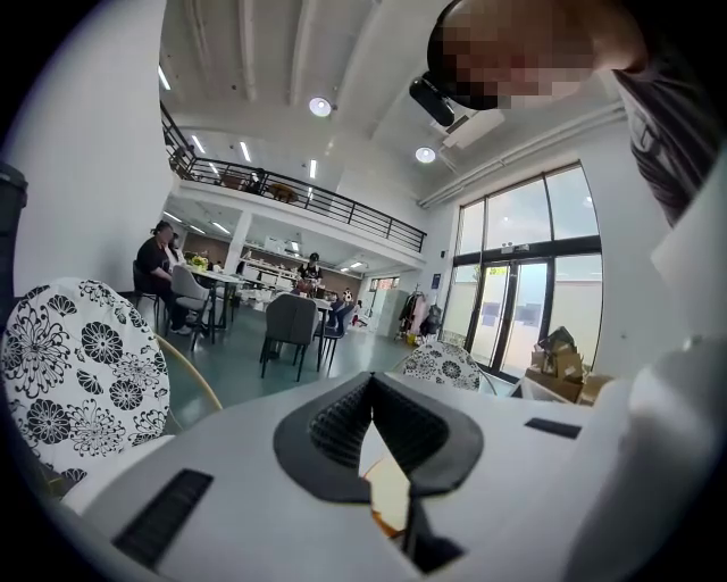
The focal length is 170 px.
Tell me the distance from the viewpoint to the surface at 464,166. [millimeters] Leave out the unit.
3856
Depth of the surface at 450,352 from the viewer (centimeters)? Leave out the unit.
83.7
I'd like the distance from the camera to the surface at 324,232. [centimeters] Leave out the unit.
432.4
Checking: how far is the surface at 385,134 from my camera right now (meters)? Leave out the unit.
4.066
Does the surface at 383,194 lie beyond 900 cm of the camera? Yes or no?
no
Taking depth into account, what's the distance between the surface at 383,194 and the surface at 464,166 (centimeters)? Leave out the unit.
261.5
